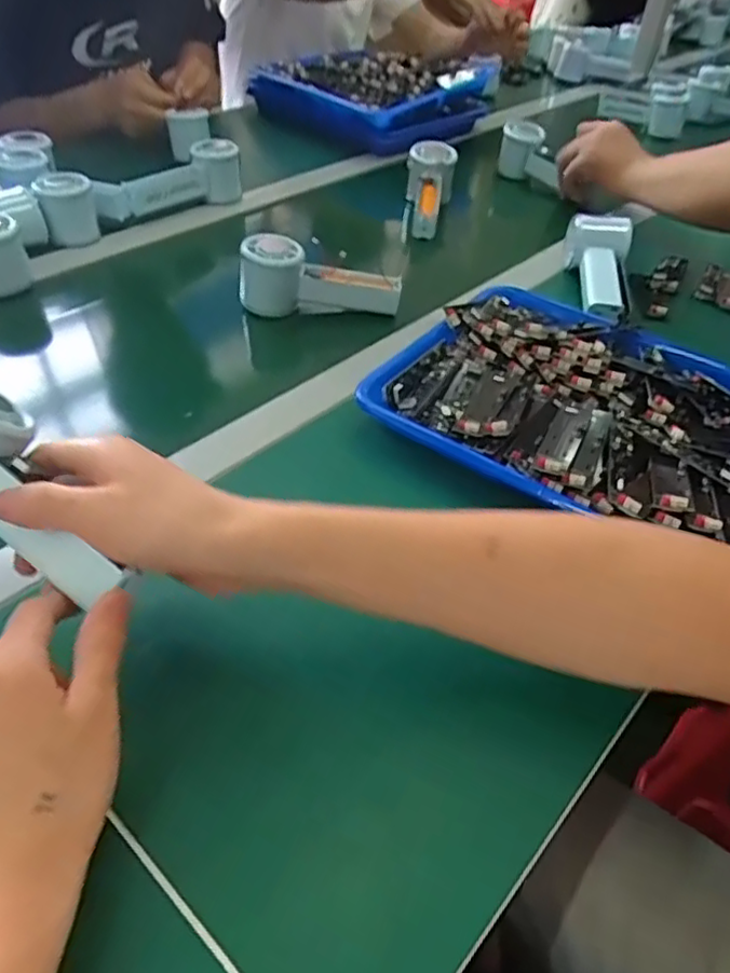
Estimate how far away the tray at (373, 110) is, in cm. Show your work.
Edge pixels: (248, 90), (487, 110)
True size ≈ 38.4 cm
Size in pixels = sqrt((487 - 248)^2 + (110 - 90)^2) = 240 px
Focal length ≈ 670 px
Depth = focal length * true size / size in pixels = 670 * 38.4 / 240 = 107.2 cm
